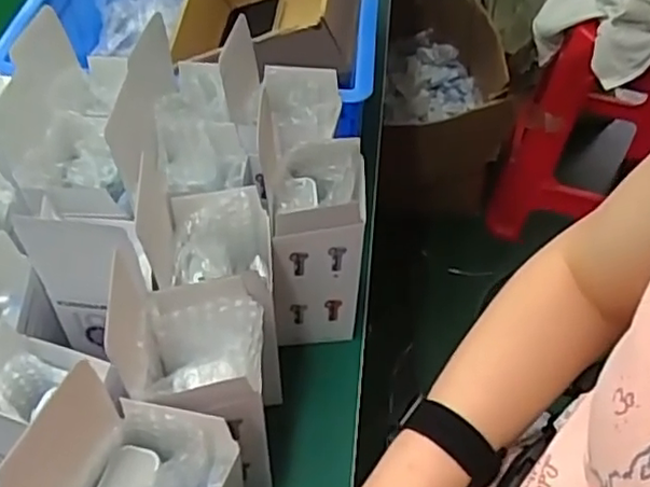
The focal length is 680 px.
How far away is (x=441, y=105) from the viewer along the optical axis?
5.487 ft

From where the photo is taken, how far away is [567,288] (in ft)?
1.246

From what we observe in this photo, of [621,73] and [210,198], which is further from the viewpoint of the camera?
[621,73]

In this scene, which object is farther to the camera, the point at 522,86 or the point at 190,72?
the point at 522,86

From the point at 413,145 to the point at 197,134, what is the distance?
923mm

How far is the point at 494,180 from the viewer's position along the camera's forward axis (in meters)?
1.574

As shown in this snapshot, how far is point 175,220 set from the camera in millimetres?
481

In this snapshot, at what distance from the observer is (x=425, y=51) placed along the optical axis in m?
1.707

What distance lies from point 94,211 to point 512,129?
113.7 centimetres

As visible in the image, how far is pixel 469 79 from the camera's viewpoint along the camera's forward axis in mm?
1653

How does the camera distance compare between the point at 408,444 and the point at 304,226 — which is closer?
the point at 408,444

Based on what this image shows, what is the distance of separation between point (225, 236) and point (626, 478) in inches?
12.27

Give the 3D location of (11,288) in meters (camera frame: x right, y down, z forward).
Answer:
(-0.224, 0.032, 0.487)

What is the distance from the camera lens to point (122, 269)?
389 millimetres

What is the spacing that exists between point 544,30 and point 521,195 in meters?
0.427

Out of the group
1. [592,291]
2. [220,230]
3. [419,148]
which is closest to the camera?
[592,291]

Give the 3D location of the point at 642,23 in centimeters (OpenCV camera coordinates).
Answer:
(56.6, -39.2, 121.5)

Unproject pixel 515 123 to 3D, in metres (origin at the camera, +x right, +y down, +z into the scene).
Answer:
(0.399, -0.251, 1.426)

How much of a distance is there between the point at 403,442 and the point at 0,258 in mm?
294

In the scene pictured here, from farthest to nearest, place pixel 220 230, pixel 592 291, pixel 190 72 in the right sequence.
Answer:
1. pixel 190 72
2. pixel 220 230
3. pixel 592 291

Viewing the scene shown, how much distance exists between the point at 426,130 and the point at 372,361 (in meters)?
0.492

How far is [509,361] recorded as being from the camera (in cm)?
40.0

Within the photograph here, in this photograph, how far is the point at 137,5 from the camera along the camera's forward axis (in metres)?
0.819
